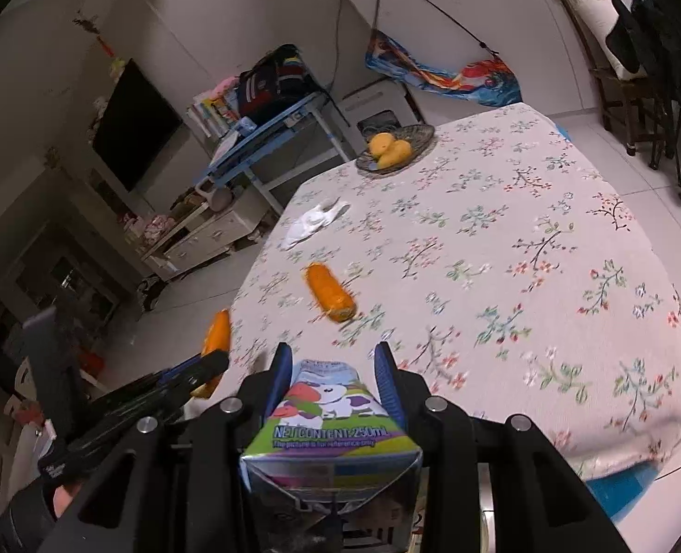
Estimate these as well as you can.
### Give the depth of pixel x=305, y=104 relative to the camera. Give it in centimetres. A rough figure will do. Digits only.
105

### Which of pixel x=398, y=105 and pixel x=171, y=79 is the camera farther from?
pixel x=171, y=79

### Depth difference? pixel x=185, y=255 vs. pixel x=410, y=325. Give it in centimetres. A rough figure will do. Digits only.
190

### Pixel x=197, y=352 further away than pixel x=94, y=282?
no

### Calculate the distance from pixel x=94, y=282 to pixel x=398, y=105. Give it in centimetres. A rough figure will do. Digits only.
480

